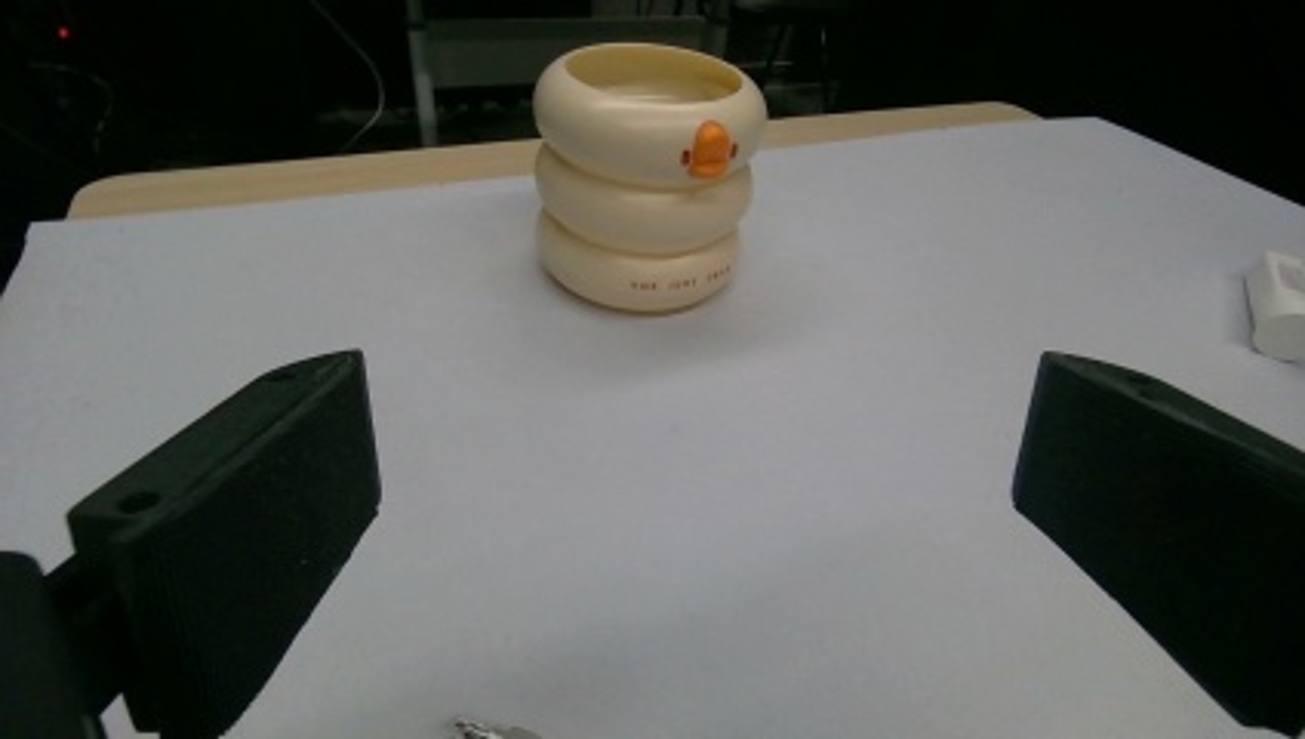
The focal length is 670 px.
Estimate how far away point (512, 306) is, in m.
0.32
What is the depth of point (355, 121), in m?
1.64
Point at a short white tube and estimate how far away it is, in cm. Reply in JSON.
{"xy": [1278, 303], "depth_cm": 34.7}
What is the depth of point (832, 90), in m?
1.56
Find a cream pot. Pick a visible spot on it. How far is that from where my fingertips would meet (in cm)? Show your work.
Where the fingertips would meet: at (713, 408), depth ≈ 11.2 cm
Cream pot: at (647, 158), depth ≈ 26.5 cm
Forward = object depth - fingertip depth = 26.5 - 11.2 = 15.3 cm
Right of the fingertips ≈ -1.1 cm
Down from the fingertips ≈ -9.0 cm
Straight-line distance = √(forward² + right² + down²) = √(15.3² + (-1.1)² + (-9.0)²) = 17.8 cm
